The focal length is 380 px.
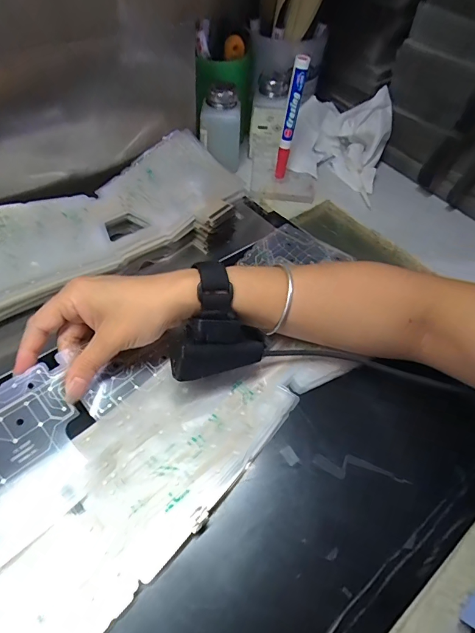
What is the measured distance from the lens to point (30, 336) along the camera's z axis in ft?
0.932

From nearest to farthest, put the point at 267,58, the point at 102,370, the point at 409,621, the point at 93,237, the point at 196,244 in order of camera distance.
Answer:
1. the point at 409,621
2. the point at 102,370
3. the point at 93,237
4. the point at 196,244
5. the point at 267,58

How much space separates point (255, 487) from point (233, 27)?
0.572 metres

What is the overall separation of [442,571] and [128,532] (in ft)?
0.701

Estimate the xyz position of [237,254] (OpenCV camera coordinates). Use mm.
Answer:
(0, -70, 422)

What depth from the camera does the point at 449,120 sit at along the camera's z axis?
1.535 feet

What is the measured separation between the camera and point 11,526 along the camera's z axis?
0.798ft

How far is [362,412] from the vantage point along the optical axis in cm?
32.9

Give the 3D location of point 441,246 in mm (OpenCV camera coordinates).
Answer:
(257, -88, 476)

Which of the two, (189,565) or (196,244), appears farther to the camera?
(196,244)

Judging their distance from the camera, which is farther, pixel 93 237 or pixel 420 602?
pixel 93 237

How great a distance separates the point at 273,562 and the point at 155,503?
87 mm

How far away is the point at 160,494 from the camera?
257 millimetres

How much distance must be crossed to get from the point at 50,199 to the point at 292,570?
0.413 m

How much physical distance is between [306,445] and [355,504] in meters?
0.053

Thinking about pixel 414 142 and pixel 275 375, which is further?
pixel 414 142

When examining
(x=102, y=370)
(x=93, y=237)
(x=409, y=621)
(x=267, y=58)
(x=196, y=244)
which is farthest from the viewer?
(x=267, y=58)

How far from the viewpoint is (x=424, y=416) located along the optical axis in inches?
13.20

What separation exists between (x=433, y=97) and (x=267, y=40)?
223 mm

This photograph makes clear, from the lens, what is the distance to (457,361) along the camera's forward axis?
293mm

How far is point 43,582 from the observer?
232 millimetres

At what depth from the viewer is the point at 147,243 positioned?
38.9cm

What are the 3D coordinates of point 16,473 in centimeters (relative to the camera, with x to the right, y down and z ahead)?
(-15.1, 10.7, 25.8)
